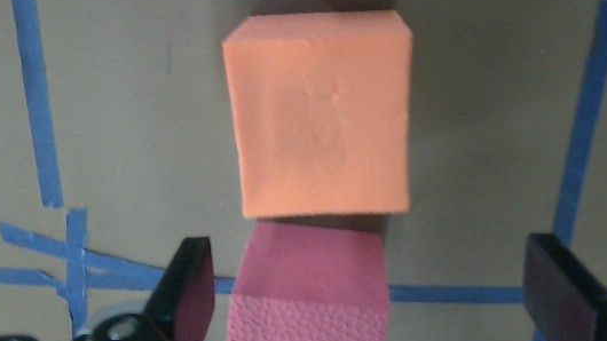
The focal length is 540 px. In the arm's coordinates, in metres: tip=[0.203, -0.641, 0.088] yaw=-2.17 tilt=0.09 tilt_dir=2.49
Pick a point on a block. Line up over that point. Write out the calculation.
Block: at (318, 80)
Going straight down, the gripper lands at: (364, 203)
Error right in the picture ≈ -0.015 m
Error up in the picture ≈ 0.044 m
Picture right, in the arm's axes = (cos(yaw), sin(yaw)) = (cos(-2.17), sin(-2.17)) = (-0.564, -0.826)
Picture up, in the arm's axes = (-sin(yaw), cos(yaw)) = (0.826, -0.564)
Move = error right × picture right + error up × picture up = -0.015 × (-0.564, -0.826) + 0.044 × (0.826, -0.564) = (0.045, -0.012) m
Target = tip + move = (0.203, -0.641) + (0.045, -0.012) = (0.248, -0.653) m
Length of the move = √(0.045² + (-0.012)²) = 0.047 m
Lined up before the move (within 0.02 m)? 0.047 ≥ 0.02, so no
